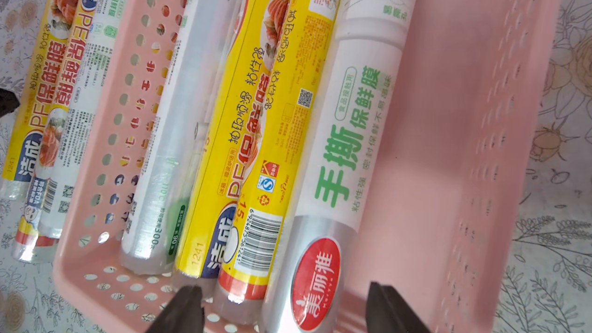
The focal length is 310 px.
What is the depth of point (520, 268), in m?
0.187
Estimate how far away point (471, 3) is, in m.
0.216
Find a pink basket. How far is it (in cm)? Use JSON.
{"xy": [447, 187], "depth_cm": 20.6}
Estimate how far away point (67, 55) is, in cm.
32.9
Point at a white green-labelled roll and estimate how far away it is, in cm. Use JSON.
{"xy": [149, 247], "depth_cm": 24.4}
